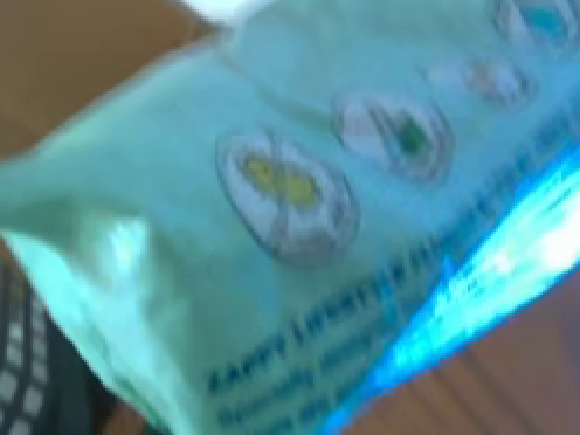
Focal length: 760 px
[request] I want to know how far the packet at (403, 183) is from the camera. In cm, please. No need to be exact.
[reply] 8 cm
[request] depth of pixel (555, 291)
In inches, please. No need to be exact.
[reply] 12 in
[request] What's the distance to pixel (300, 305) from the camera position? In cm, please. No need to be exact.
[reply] 7 cm
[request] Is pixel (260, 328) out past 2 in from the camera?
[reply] Yes
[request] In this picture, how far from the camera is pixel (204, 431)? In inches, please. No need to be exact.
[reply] 3 in
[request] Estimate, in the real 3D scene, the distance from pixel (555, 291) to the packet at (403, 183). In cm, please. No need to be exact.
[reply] 24 cm
